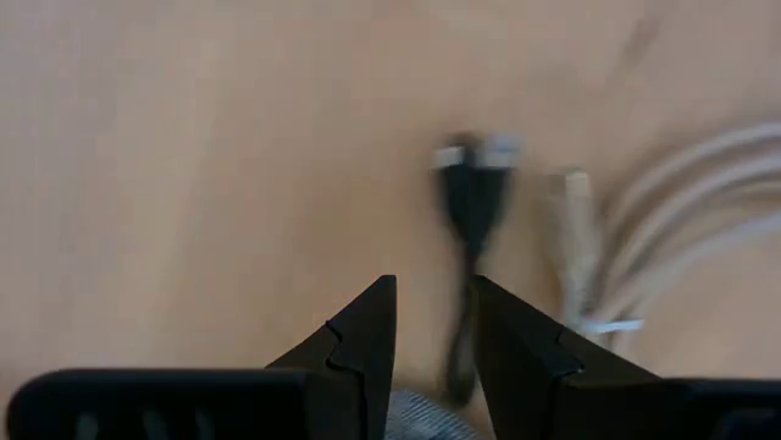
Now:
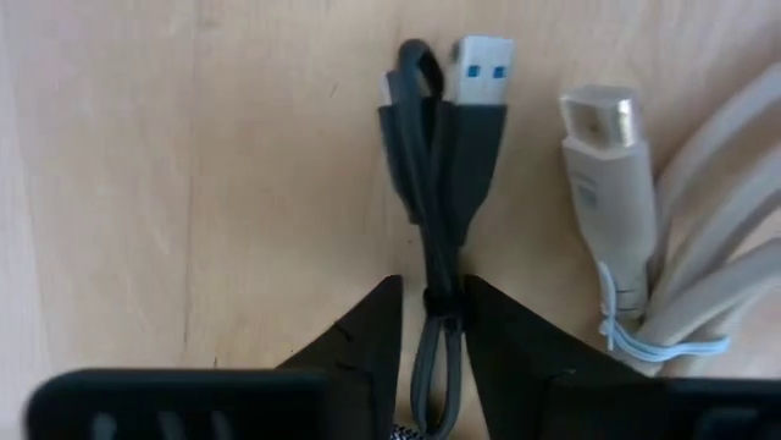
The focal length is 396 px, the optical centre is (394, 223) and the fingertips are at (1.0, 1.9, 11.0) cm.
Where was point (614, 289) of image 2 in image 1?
[575, 289]
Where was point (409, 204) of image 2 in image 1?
[456, 228]
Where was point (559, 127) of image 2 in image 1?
[545, 188]
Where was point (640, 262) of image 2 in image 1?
[589, 271]
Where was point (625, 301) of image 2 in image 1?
[581, 297]
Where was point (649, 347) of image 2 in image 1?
[595, 324]
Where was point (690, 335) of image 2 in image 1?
[620, 319]
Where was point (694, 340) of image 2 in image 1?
[622, 319]
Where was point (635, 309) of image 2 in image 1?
[587, 302]
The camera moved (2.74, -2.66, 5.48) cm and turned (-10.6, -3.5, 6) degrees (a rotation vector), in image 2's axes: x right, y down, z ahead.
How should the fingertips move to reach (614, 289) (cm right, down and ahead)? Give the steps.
In image 1: (575, 289)
Lens distortion: small
With the camera's turn undone = (575, 289) rotated by (10.6, 3.5, -6) degrees = (606, 195)
Disparity in y = 195 - 289 = -94 px
Pixels from centre = 195 - 223 = -28 px
Depth = (focal length * move down - pixels from centre * move ahead) / disparity = (396 * (-2.66) - (-28) * 5.48) / (-94) = (-1053.36 - (-153.44)) / (-94) = -899.92 / (-94) = 9.6 cm
Right of the camera = (x - centre x) * depth / focal length = (614 - 394) * 9.6 / 396 = 5.3 cm
Down from the camera = (y - centre y) * depth / focal length = (289 - 223) * 9.6 / 396 = 1.6 cm
Offset = (right, down, depth) - fingertips = (5.3, 1.6, 9.6) - (1.0, 1.9, 11.0) = (4.3, -0.3, -1.4) cm
Would closing now pinch that exact spot? maybe
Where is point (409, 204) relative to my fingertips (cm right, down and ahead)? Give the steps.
In image 1: (456, 228)
Lens distortion: small
With the camera's turn undone = (456, 228) rotated by (10.6, 3.5, -6) degrees = (479, 146)
Disparity in x = 479 - 409 = 70 px
Pixels from centre = 479 - 394 = 85 px
Depth = (focal length * move right - pixels from centre * move ahead) / disparity = (396 * 2.74 - 85 * 5.48) / 70 = (1085.04 - 465.8) / 70 = 619.24 / 70 = 8.8 cm
Right of the camera = (x - centre x) * depth / focal length = (409 - 394) * 8.8 / 396 = 0.3 cm
Down from the camera = (y - centre y) * depth / focal length = (204 - 223) * 8.8 / 396 = -0.4 cm
Offset = (right, down, depth) - fingertips = (0.3, -0.4, 8.8) - (1.0, 1.9, 11.0) = (-0.7, -2.3, -2.2) cm
Would closing now pinch that exact spot? no
